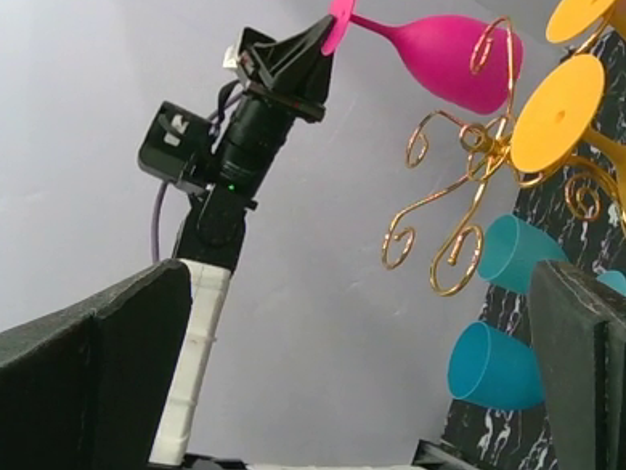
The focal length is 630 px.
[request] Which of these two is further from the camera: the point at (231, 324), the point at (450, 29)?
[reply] The point at (231, 324).
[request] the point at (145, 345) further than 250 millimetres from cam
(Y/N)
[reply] N.
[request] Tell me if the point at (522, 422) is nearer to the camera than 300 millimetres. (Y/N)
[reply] N.
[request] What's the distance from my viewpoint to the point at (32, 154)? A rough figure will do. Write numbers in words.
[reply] Eight hundred eighty millimetres.
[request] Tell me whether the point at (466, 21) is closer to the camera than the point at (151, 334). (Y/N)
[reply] N.
